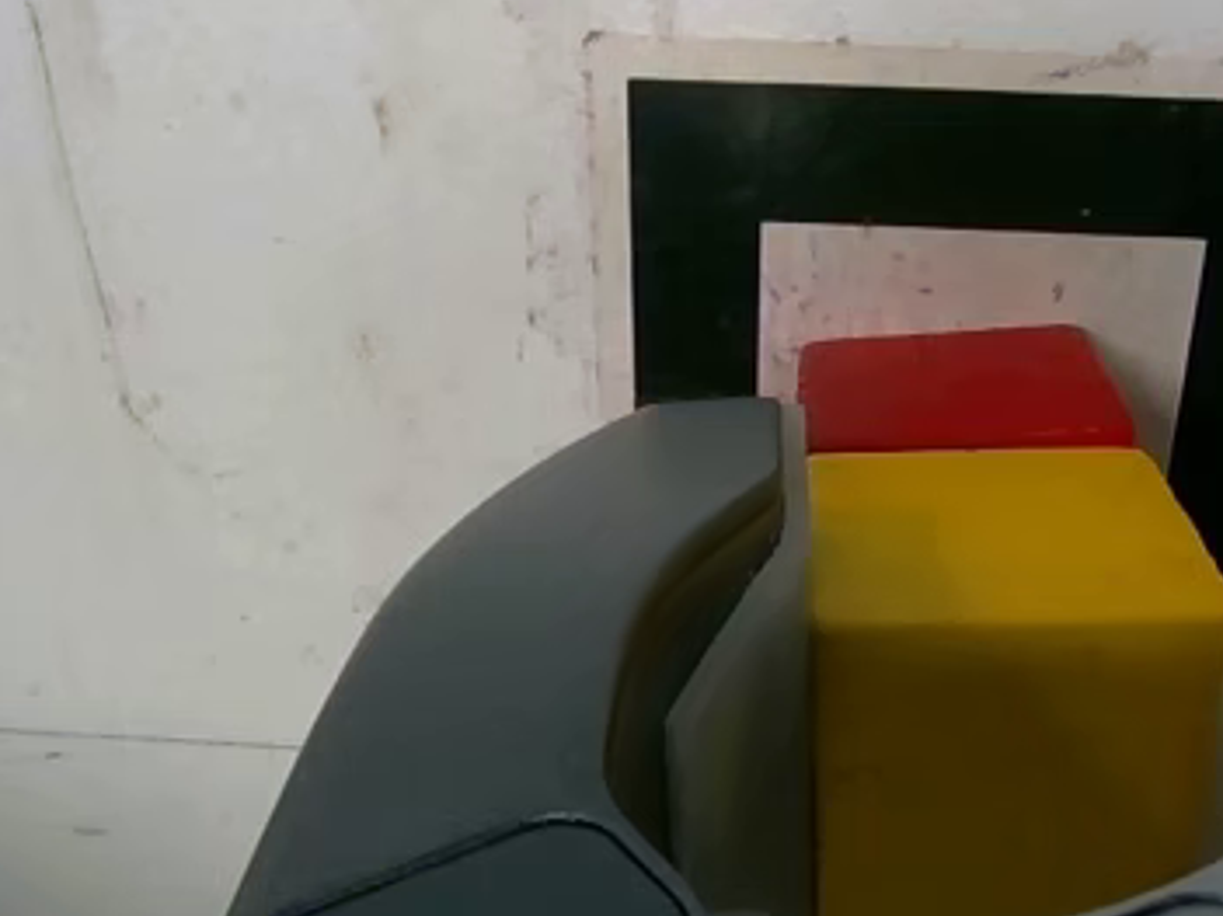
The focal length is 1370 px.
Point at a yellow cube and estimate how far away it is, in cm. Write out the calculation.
Pixel: (1005, 687)
Edges: (817, 700), (1218, 693)
Size in pixels = sqrt((1218 - 817)^2 + (700 - 693)^2) = 401 px
Real size: about 3.3 cm
Depth = focal length * real size / size in pixels = 1370 * 3.3 / 401 = 11.3 cm
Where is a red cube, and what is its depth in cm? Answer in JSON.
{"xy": [966, 388], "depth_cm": 16.7}
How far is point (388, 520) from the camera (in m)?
0.208
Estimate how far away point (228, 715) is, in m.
0.228
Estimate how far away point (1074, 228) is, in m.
0.180
